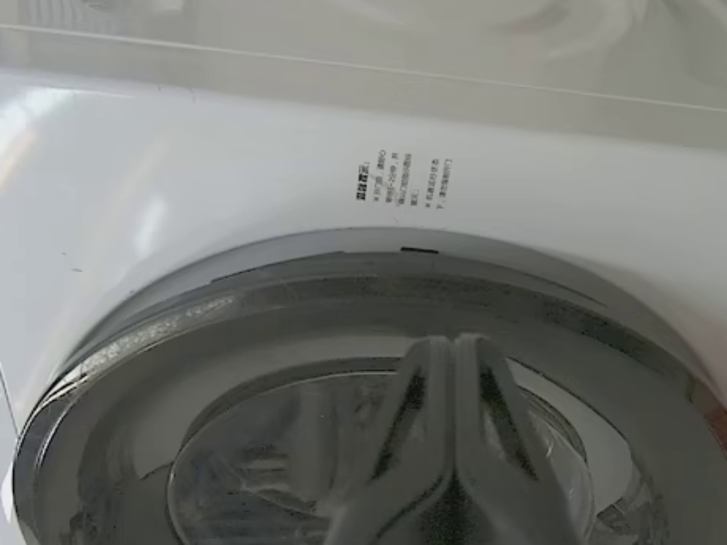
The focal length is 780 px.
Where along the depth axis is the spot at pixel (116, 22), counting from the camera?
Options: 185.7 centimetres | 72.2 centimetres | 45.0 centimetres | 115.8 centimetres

45.0 centimetres

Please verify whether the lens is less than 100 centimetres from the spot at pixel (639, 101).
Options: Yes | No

Yes

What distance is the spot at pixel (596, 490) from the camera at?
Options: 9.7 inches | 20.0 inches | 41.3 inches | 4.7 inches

20.0 inches

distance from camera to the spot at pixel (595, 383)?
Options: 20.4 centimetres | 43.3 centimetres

43.3 centimetres

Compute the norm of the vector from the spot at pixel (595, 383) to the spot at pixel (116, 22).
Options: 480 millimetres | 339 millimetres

339 millimetres

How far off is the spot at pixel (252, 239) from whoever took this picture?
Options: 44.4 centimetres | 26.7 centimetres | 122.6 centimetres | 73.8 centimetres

44.4 centimetres

